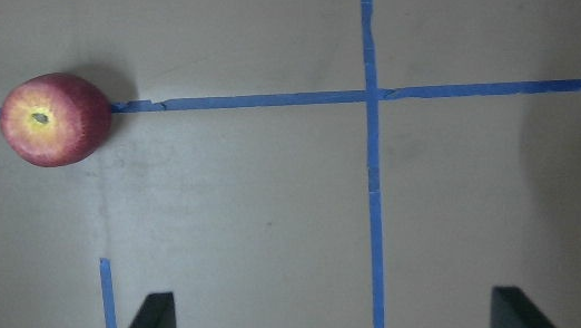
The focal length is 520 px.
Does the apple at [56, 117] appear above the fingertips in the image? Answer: Yes.
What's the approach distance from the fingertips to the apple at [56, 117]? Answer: Along the tool axis, the apple at [56, 117] sits beyond the tool tip by 235 millimeters.
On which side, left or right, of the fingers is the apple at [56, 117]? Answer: To bring the tool in line with the apple at [56, 117], nudge it left.
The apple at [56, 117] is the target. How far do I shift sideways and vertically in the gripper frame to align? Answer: To line the gripper up with the apple at [56, 117] in its own frame, it should move 190 millimeters to the left and 30 millimeters up.
